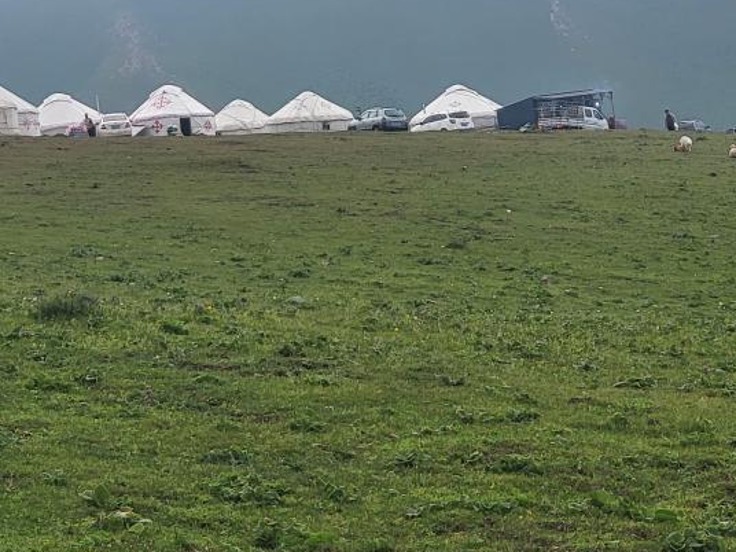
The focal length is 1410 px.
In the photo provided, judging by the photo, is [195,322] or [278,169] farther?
[278,169]

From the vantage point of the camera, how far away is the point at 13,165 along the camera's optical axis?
4539 cm

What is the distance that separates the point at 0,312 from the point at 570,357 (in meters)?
7.97

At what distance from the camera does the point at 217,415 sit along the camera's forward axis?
48.0 feet

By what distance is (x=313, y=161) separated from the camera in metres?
48.6

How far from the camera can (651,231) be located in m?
34.6

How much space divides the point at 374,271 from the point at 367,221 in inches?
294

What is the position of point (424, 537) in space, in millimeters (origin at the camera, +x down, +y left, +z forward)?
(2014, -436, 10995)

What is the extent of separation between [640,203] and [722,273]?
987cm

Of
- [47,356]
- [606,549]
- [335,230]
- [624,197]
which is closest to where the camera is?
[606,549]

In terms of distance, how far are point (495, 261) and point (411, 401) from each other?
14461 millimetres

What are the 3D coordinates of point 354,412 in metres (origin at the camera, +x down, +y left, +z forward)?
(1.44, 0.14, 14.95)

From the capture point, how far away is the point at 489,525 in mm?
11384

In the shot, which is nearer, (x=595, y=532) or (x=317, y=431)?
(x=595, y=532)

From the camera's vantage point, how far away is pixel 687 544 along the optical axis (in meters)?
10.9

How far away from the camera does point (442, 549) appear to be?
10704mm

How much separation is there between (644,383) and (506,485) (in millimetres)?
5187

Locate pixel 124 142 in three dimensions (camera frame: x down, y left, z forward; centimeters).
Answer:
(-517, 941, 5387)

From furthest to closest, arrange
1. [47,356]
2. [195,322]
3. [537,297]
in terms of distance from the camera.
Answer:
1. [537,297]
2. [195,322]
3. [47,356]

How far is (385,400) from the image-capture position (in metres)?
15.6

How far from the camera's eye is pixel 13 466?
1220 cm

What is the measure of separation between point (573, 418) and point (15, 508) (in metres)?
6.44
